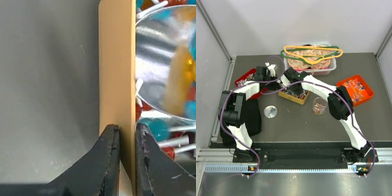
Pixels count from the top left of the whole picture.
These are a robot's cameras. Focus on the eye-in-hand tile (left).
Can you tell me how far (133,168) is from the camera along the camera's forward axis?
0.129 m

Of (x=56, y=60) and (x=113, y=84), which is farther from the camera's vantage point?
(x=56, y=60)

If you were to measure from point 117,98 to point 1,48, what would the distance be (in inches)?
2.96

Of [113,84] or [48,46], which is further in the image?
[48,46]

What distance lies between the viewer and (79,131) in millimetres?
197

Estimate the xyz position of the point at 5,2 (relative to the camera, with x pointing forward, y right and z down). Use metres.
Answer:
(0.175, -0.051, -0.053)

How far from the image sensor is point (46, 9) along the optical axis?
0.595ft

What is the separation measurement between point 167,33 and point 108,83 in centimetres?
4.3

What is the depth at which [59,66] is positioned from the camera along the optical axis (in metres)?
0.188

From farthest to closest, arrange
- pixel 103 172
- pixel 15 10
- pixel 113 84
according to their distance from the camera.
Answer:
1. pixel 15 10
2. pixel 113 84
3. pixel 103 172

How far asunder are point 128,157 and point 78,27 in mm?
91

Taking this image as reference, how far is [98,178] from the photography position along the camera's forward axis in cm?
8.5

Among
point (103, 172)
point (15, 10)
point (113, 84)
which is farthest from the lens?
point (15, 10)

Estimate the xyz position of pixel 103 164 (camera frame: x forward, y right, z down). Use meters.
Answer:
(0.095, 0.002, 0.020)

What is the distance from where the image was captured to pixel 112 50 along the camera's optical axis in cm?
15.7

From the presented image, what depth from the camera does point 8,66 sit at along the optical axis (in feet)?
0.591

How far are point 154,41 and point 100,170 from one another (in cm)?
9.6

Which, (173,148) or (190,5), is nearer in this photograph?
(190,5)

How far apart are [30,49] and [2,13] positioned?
2.4 cm

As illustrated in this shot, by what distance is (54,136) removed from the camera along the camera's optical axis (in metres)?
0.193

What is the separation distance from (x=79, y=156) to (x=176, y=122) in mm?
65

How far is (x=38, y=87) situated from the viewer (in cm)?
18.6

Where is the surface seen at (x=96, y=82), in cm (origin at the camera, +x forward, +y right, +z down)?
(19.5, -0.1, -1.0)
